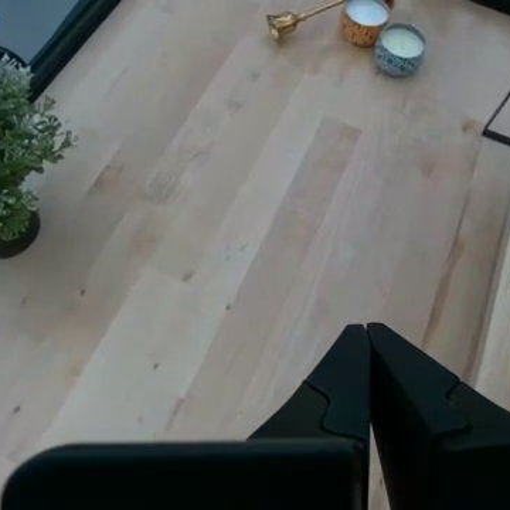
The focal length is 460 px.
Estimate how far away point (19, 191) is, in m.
0.327
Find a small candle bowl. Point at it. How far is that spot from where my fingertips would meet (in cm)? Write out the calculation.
Where the fingertips would meet: pixel (360, 339), depth ~ 11.0 cm
Small candle bowl: pixel (401, 47), depth ~ 56.3 cm
Ahead = object depth - fingertip depth = 56.3 - 11.0 = 45.3 cm
Right of the fingertips ~ 9.3 cm
Down from the fingertips ~ -28.1 cm
Total distance = sqrt(ahead**2 + right**2 + down**2) = sqrt(45.3**2 + 9.3**2 + (-28.1)**2) = 54.1 cm
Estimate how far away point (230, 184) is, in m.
0.495
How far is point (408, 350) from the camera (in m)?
0.089
